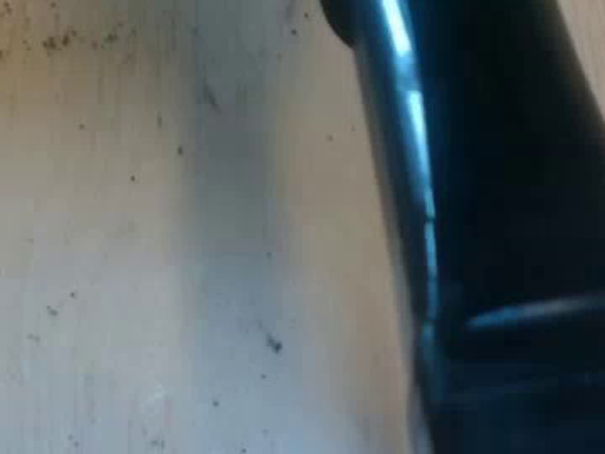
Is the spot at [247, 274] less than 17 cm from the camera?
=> No
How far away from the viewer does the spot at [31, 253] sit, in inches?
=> Roughly 10.7 in from the viewpoint.
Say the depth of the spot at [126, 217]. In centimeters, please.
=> Somewhere near 27.5 cm.
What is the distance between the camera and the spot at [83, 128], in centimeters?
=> 28.8 cm from the camera.
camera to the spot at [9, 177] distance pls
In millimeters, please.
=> Estimated at 283 mm.
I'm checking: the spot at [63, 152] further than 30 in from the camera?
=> No
